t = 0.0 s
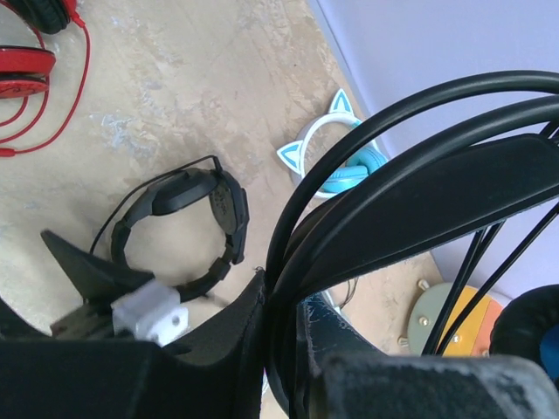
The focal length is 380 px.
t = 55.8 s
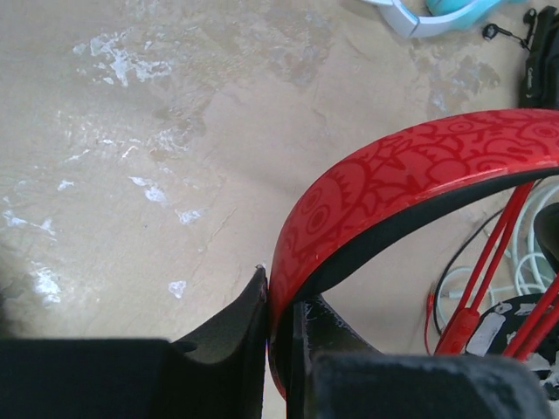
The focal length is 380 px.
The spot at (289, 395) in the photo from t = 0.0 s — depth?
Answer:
about 120 millimetres
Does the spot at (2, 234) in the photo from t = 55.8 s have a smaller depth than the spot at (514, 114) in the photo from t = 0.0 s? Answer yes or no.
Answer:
no
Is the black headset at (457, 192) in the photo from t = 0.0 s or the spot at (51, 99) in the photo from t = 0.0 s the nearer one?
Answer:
the black headset at (457, 192) in the photo from t = 0.0 s
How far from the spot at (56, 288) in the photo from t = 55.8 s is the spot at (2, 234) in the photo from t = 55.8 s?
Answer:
about 62 millimetres
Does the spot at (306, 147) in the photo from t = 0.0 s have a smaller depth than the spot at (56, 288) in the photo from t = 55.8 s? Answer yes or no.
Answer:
no
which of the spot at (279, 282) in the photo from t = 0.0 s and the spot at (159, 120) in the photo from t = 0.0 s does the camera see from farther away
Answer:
the spot at (159, 120) in the photo from t = 0.0 s
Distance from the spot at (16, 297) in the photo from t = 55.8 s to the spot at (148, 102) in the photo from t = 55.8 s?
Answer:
about 204 millimetres
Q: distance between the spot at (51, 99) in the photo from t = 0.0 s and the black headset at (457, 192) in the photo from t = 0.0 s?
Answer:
about 436 millimetres
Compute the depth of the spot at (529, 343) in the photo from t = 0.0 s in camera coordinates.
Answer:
about 181 millimetres
